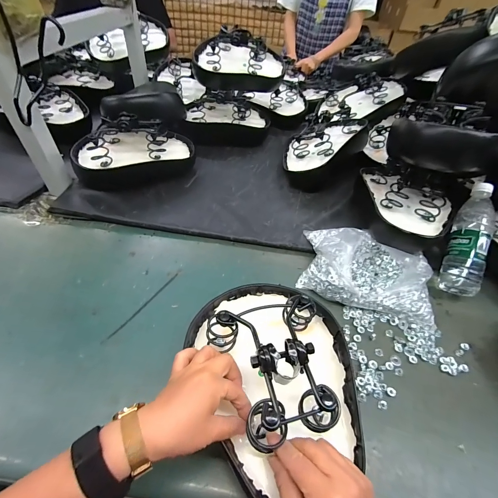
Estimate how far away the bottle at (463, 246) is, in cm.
54.0
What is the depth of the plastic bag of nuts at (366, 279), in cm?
53.0
